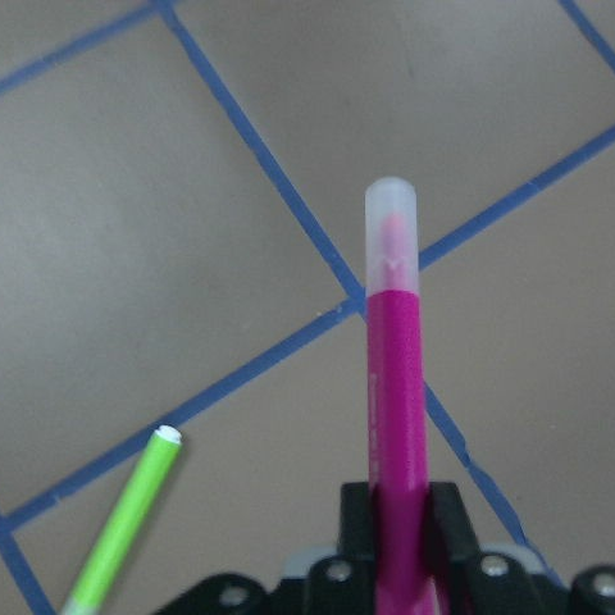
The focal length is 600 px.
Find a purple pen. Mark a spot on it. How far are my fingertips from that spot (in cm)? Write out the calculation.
Where the fingertips would meet: pixel (398, 522), depth: about 16.0 cm
Purple pen: pixel (399, 483), depth: about 15.0 cm
Forward = object depth - fingertip depth = 15.0 - 16.0 = -1.0 cm
Right of the fingertips: about -0.1 cm
Down from the fingertips: about -1.3 cm
Distance = sqrt(forward^2 + right^2 + down^2) = sqrt((-1.0)^2 + (-0.1)^2 + (-1.3)^2) = 1.6 cm
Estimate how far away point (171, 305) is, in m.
0.356
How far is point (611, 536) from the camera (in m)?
0.342
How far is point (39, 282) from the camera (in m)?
0.355
